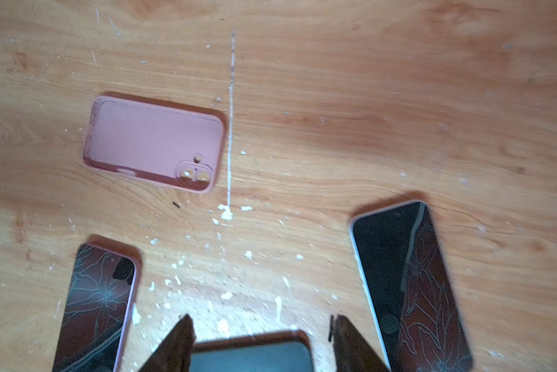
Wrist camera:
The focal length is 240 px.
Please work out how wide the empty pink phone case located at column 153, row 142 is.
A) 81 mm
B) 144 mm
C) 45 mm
A

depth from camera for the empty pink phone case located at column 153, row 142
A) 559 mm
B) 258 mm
B

